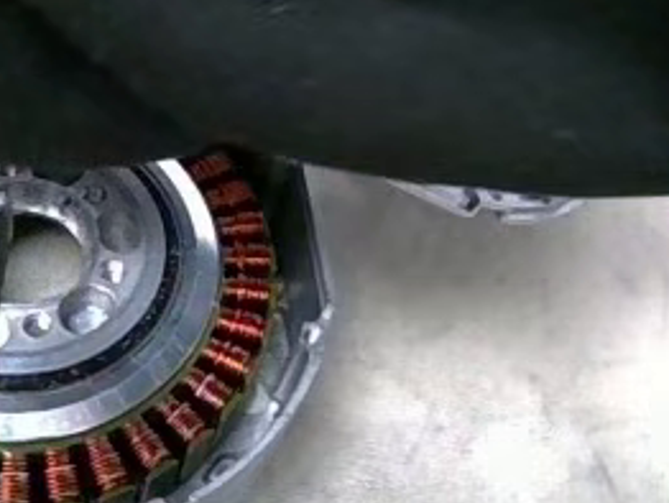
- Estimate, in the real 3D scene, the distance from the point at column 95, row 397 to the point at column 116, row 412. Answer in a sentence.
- The distance separating the point at column 95, row 397 and the point at column 116, row 412 is roughly 0.3 centimetres.
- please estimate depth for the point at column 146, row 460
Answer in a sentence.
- Measured from the camera, the point at column 146, row 460 is 10.5 centimetres away.
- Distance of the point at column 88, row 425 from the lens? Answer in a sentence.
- The image puts the point at column 88, row 425 at a depth of 10.5 centimetres.
